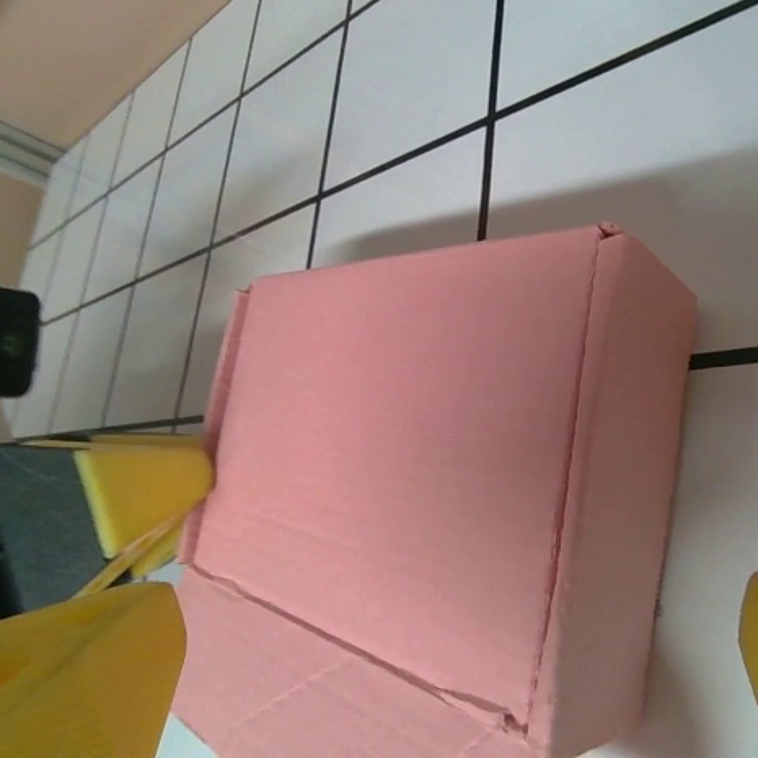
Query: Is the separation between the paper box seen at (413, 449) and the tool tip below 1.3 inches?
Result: nope
